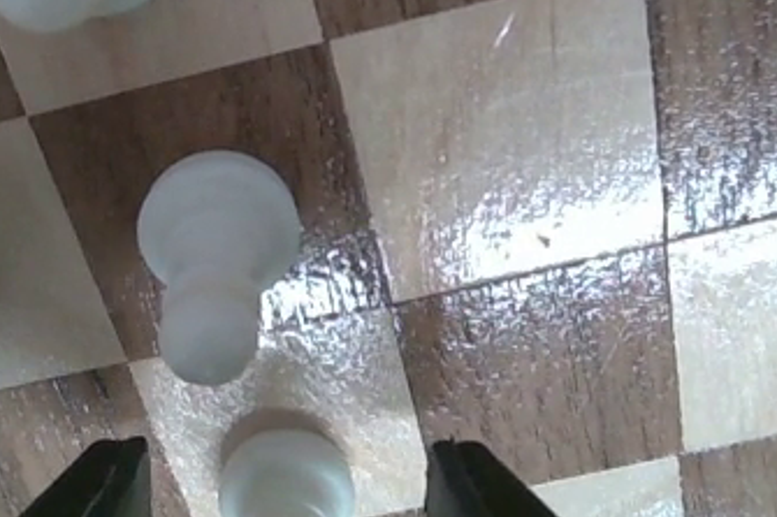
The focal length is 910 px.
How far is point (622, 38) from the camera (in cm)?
8.5
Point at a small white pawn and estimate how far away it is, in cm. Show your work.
Position in the image: (219, 216)
Edges: (157, 278), (296, 252)
Apparent size = sqrt((296 - 157)^2 + (278 - 252)^2) = 141 px
True size: about 1.4 cm
Distance = focal length * true size / apparent size = 910 * 1.4 / 141 = 9.0 cm
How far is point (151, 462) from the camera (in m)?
0.107
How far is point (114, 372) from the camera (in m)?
0.101
